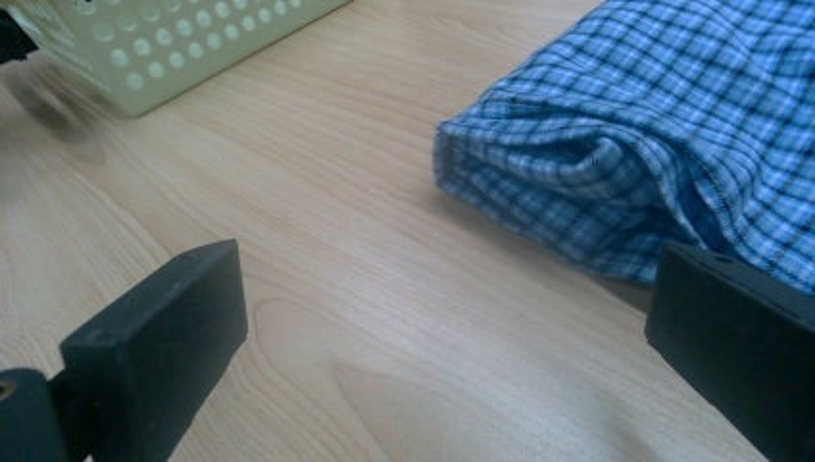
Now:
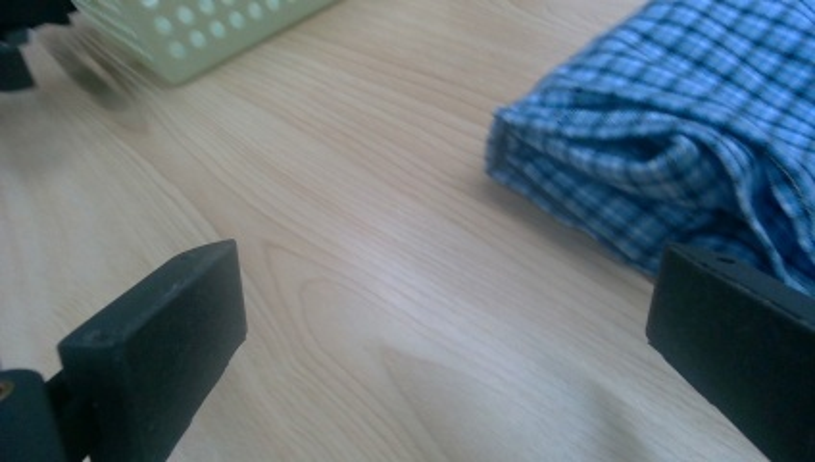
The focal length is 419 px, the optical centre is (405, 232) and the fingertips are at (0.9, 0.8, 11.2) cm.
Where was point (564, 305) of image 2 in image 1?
[512, 309]
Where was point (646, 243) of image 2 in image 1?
[588, 244]
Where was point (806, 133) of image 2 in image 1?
[729, 132]
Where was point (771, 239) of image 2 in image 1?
[698, 232]
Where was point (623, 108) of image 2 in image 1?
[556, 115]
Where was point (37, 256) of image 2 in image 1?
out of view
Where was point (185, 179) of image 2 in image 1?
[141, 208]
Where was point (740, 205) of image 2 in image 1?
[665, 200]
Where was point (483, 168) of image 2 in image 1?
[434, 181]
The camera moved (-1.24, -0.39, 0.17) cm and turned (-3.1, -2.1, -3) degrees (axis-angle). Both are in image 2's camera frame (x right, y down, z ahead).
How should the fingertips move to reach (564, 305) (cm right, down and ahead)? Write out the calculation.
Match in image 1: (512, 309)
Lens distortion: small
With the camera's turn undone = (512, 309) rotated by (3.1, 2.1, 3) degrees = (524, 292)
Shift in x = 524 - 564 = -40 px
Pixels from centre = 524 - 405 = 119 px
Depth = (focal length · move right - pixels from centre · move ahead) / shift = (419 · (-1.24) - 119 · 0.17) / (-40) = (-519.56 - 20.23) / (-40) = -539.79 / (-40) = 13.5 cm
Right of the camera = (x - centre x) · depth / focal length = (564 - 405) · 13.5 / 419 = 5.1 cm
Down from the camera = (y - centre y) · depth / focal length = (305 - 232) · 13.5 / 419 = 2.4 cm
From the fingertips = (right, down, depth) - fingertips = (5.1, 2.4, 13.5) - (0.9, 0.8, 11.2) = (4.2, 1.6, 2.3) cm
Between the fingers? no
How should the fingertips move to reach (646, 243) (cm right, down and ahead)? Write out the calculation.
Match in image 1: (588, 244)
Lens distortion: small
With the camera's turn undone = (588, 244) rotated by (3.1, 2.1, 3) degrees = (606, 231)
Shift in x = 606 - 646 = -40 px
Pixels from centre = 606 - 405 = 201 px
Depth = (focal length · move right - pixels from centre · move ahead) / shift = (419 · (-1.24) - 201 · 0.17) / (-40) = (-519.56 - 34.17) / (-40) = -553.73 / (-40) = 13.8 cm
Right of the camera = (x - centre x) · depth / focal length = (646 - 405) · 13.8 / 419 = 7.9 cm
Down from the camera = (y - centre y) · depth / focal length = (243 - 232) · 13.8 / 419 = 0.4 cm
From the fingertips = (right, down, depth) - fingertips = (7.9, 0.4, 13.8) - (0.9, 0.8, 11.2) = (7.0, -0.4, 2.6) cm
Between the fingers? no
